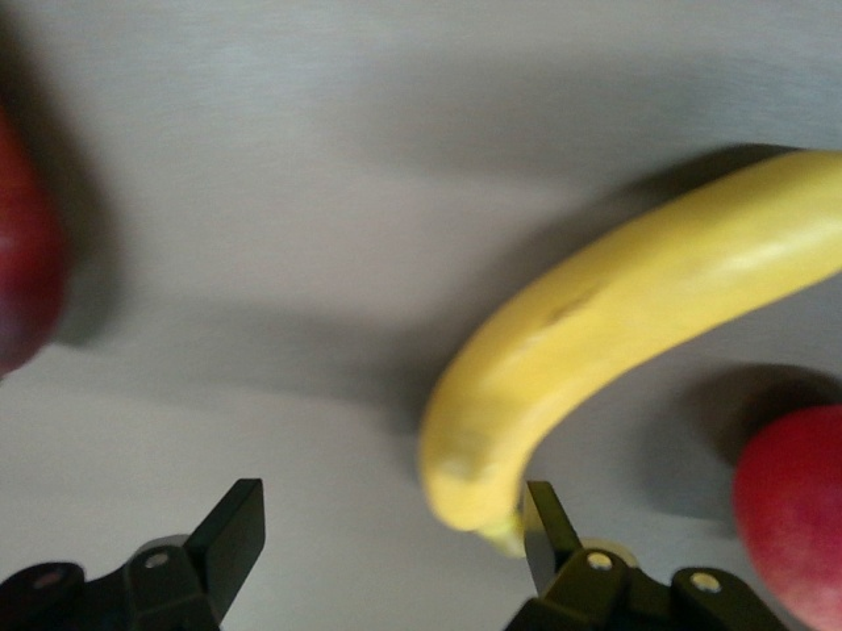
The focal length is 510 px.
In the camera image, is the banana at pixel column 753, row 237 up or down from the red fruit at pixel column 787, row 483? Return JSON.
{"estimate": "up"}
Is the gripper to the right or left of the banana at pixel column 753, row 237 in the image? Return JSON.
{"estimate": "left"}
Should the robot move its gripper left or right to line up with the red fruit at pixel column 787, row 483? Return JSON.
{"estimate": "right"}
